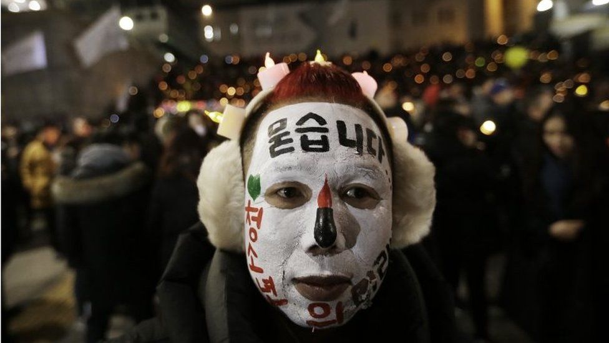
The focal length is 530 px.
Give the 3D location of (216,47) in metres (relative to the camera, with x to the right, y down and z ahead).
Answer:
(-2.93, -4.13, 17.58)

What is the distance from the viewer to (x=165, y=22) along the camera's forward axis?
13133mm

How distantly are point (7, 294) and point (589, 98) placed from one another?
20.0 feet

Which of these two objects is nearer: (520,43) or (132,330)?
(132,330)

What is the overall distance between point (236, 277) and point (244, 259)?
0.09 m

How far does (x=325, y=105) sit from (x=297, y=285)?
46cm

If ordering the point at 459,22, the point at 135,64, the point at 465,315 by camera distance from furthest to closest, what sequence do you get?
1. the point at 459,22
2. the point at 135,64
3. the point at 465,315

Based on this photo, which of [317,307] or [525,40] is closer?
[317,307]

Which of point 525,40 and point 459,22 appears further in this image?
point 459,22

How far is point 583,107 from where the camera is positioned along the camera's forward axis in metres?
3.24

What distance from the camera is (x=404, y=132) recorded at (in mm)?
1549

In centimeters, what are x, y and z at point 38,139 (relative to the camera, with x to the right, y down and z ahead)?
(-387, -47, 766)

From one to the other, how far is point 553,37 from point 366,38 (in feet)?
19.5

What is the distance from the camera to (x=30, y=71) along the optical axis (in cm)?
1219

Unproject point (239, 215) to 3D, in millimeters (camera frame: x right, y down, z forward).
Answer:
(-179, 121, 1452)

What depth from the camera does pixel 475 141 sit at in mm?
3908

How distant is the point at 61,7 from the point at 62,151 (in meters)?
8.58

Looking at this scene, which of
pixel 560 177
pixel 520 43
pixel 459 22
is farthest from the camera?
pixel 459 22

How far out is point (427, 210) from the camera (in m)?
1.51

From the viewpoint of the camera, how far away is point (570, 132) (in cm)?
316

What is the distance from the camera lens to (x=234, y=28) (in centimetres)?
1137

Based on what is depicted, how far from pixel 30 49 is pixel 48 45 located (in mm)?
5081

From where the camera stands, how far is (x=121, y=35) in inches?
244
